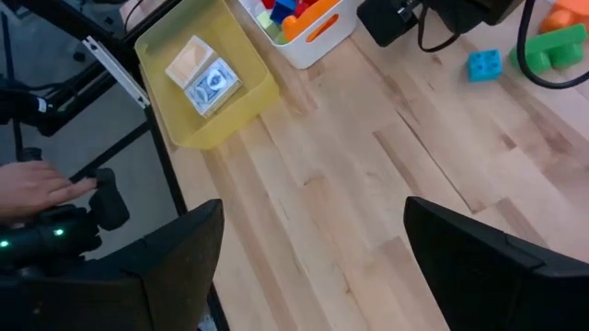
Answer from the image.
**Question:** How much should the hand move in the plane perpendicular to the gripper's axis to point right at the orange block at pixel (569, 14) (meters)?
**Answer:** Lining the jaws up with the orange block at pixel (569, 14) requires a translation of 0.308 metres right and 0.096 metres up.

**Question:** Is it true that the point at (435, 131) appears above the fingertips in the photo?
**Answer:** Yes.

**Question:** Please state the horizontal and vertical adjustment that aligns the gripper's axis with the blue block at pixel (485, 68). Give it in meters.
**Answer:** You point straight at the blue block at pixel (485, 68) after moving 0.228 metres right and 0.036 metres up.

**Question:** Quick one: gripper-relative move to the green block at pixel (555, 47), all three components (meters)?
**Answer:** Your fingertips get to the green block at pixel (555, 47) if you move the hand 0.289 metres right, 0.060 metres up and 0.269 metres forward.

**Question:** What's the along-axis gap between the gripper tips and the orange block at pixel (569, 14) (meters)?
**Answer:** Counting only the direction the gripper points, the orange block at pixel (569, 14) is ahead of the jaw tips by 0.286 metres.

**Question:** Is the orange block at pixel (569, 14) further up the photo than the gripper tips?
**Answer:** Yes.

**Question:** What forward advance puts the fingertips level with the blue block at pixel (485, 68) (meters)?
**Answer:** The blue block at pixel (485, 68) lies ahead of the gripper tips, along the gripper axis, by 0.291 metres.

